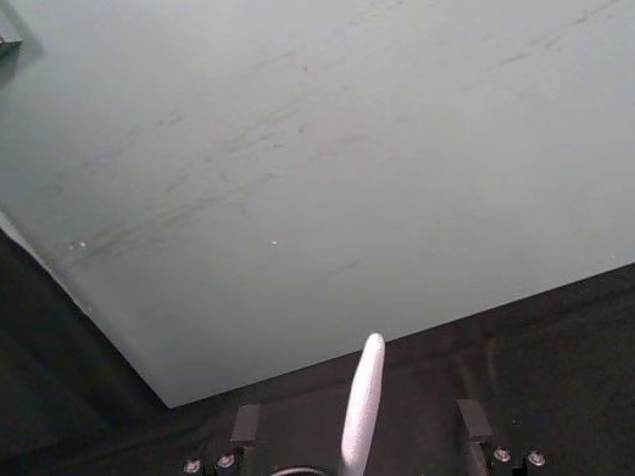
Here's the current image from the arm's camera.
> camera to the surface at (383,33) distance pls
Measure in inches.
Its depth is about 24.2 in.
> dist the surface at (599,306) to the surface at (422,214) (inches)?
Approximately 14.6 in.
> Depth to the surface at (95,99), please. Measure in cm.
Estimated at 71.9 cm.
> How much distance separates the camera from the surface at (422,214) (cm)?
It's 71.6 cm away.
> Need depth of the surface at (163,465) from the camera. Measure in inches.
Close to 18.4 in.
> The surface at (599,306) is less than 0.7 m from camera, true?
yes
